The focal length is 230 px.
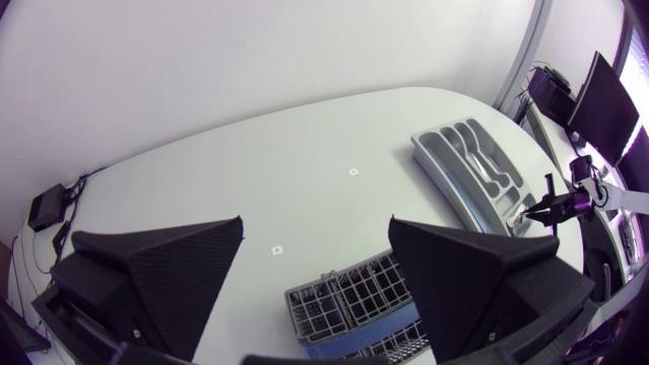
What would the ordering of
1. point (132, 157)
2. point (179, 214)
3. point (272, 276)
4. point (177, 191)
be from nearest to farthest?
point (272, 276) < point (179, 214) < point (177, 191) < point (132, 157)

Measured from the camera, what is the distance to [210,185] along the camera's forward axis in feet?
1.553

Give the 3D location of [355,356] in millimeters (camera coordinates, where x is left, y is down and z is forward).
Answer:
(-45, 212, 186)

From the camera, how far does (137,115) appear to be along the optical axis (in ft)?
1.481

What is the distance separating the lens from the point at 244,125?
0.596 metres

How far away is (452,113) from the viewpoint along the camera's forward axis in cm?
66.9

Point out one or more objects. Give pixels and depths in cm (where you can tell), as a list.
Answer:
- organizer (477, 166): 49.0 cm
- basket (354, 303)

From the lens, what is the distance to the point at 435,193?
470mm

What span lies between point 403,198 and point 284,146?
0.299 metres

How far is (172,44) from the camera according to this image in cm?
37.6

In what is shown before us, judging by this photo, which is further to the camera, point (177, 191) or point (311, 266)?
point (177, 191)

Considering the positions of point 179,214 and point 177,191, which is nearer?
point 179,214

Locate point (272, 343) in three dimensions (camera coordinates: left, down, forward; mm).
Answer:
(68, 285, 282)

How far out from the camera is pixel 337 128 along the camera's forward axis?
23.39 inches

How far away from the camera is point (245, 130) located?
58.5 centimetres

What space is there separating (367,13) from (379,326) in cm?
64.3

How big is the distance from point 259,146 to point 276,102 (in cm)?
15.5

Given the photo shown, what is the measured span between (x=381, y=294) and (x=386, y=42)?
649mm
